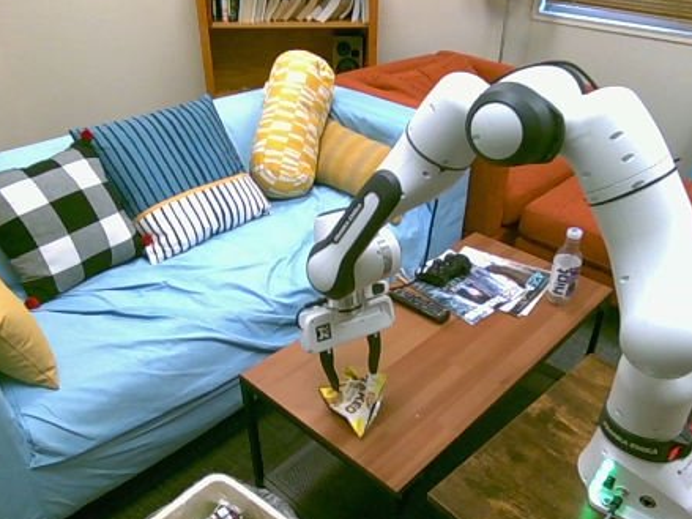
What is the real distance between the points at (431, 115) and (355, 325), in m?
0.468
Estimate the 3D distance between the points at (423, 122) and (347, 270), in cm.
26.1
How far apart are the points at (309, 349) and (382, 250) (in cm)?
24.1
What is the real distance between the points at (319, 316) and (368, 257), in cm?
17.8
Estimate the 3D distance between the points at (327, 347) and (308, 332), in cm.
5.4
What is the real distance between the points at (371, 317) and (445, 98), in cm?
49.3
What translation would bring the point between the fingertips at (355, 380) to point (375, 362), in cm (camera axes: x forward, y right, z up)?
0.3, 4.1, 3.8
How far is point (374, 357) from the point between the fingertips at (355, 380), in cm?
6.1
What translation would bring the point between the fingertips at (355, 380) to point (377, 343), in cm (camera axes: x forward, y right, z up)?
-0.4, 4.4, 7.7
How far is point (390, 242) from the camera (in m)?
1.092
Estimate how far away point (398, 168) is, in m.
0.928
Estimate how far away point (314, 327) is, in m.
1.166
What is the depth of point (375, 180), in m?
0.936
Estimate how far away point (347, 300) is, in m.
1.166
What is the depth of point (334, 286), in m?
1.026
